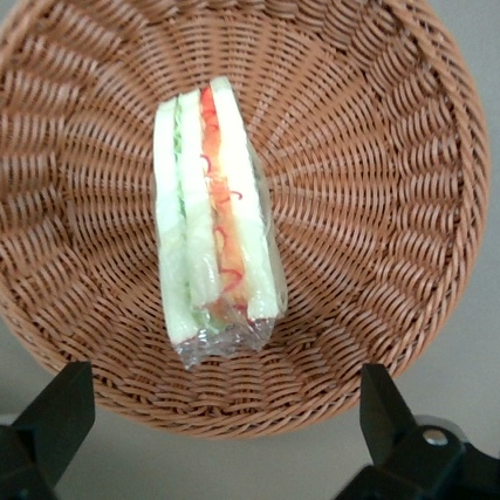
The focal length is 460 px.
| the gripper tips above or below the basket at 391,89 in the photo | Below |
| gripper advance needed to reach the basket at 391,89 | 5.1 inches |
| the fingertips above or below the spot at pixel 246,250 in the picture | Below |
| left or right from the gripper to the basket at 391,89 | Right |
